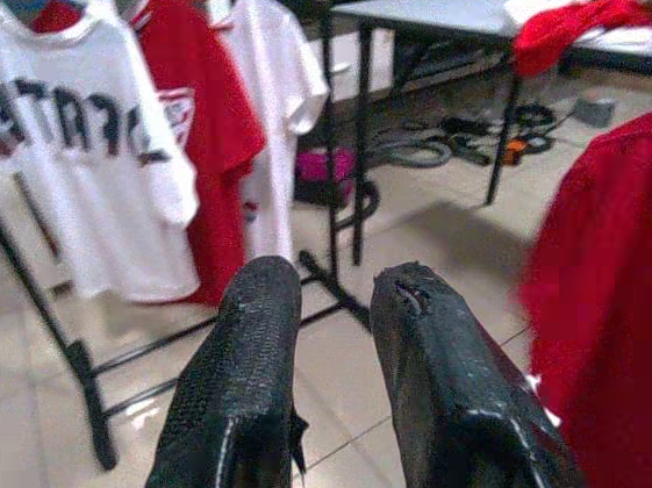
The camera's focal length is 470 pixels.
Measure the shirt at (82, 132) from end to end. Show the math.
Physical size ≈ 48.3 cm
Edges: (39, 35), (157, 300)
Apparent size = √((157 − 39)² + (300 − 35)²) = 290 px
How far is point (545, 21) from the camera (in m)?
0.651
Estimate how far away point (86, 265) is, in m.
0.894
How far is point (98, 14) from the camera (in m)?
0.619
